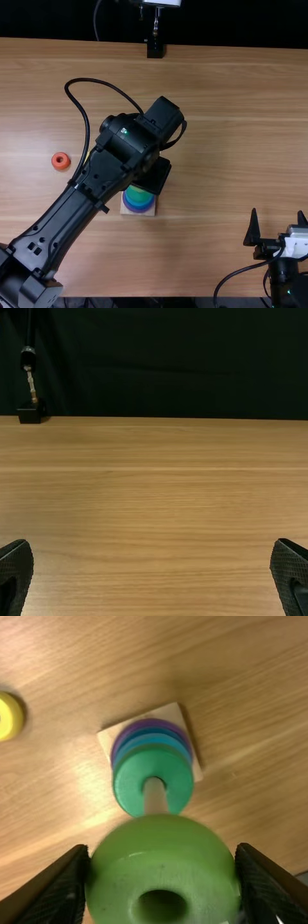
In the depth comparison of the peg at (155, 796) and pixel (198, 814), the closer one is the peg at (155, 796).
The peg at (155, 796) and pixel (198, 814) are 16.0 centimetres apart.
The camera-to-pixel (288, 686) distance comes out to 25.2 centimetres.
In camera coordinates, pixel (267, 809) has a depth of 29.3 centimetres.
